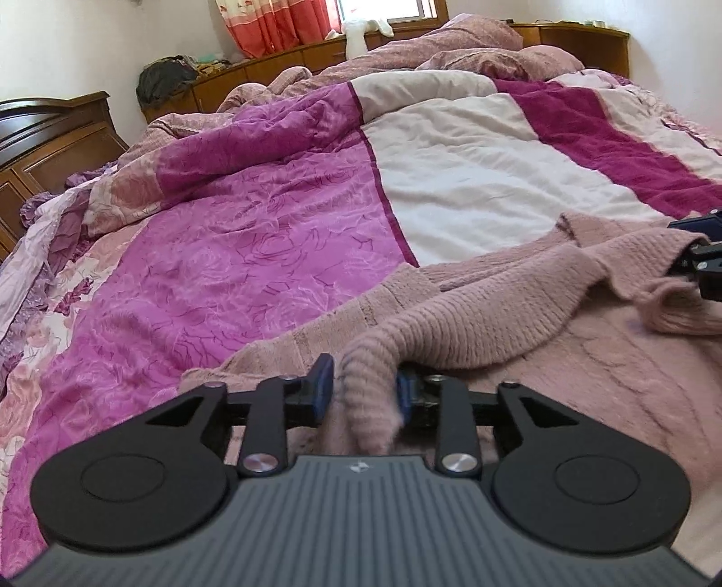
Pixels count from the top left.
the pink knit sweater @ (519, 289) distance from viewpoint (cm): 15.3
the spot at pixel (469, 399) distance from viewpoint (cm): 9.5
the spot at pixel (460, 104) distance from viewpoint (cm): 50.5
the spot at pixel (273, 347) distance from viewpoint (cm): 21.4
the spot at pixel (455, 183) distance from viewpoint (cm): 36.7
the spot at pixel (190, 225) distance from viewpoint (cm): 45.2
